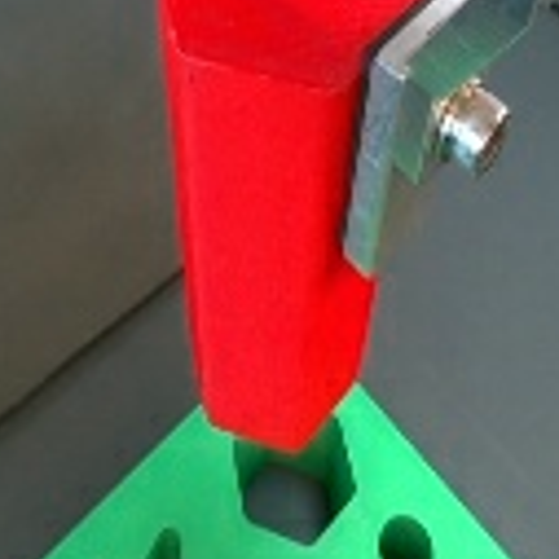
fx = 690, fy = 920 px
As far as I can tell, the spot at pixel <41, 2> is 34 cm from the camera.
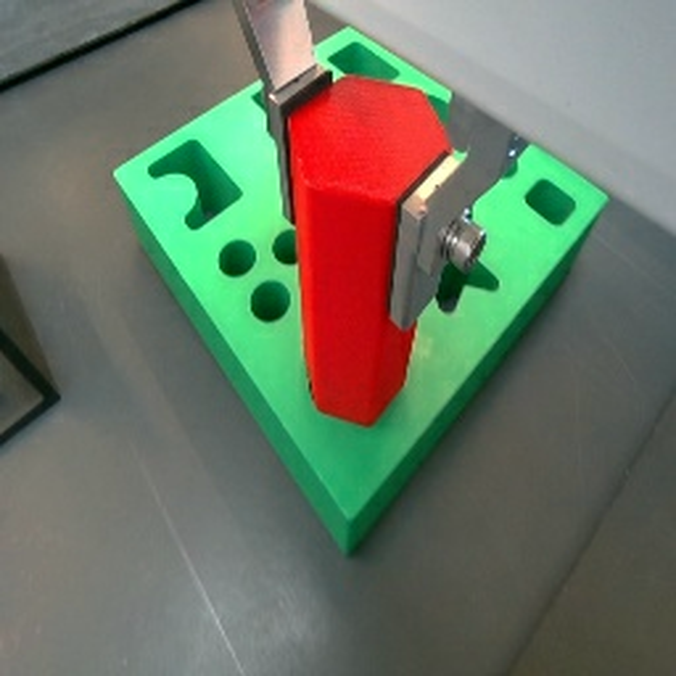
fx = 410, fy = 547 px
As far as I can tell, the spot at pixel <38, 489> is 23 cm from the camera.
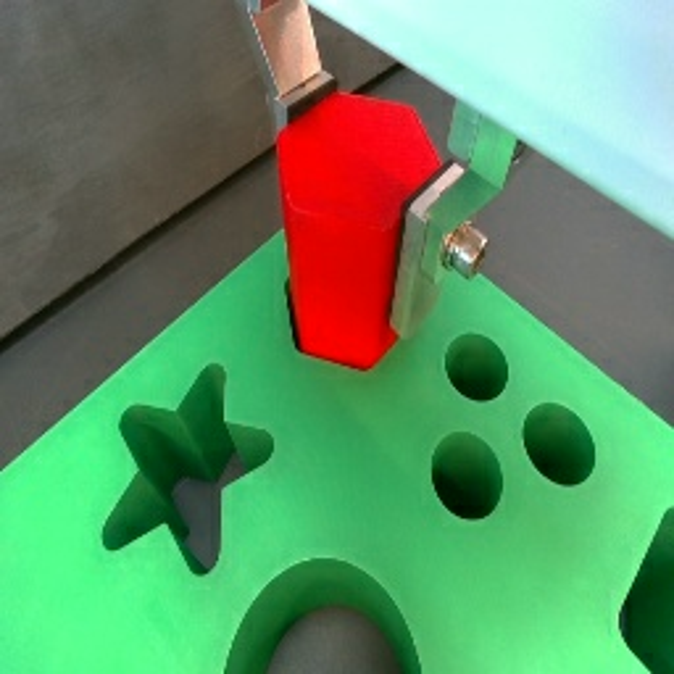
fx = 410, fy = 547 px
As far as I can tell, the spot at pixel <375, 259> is 11 cm from the camera.
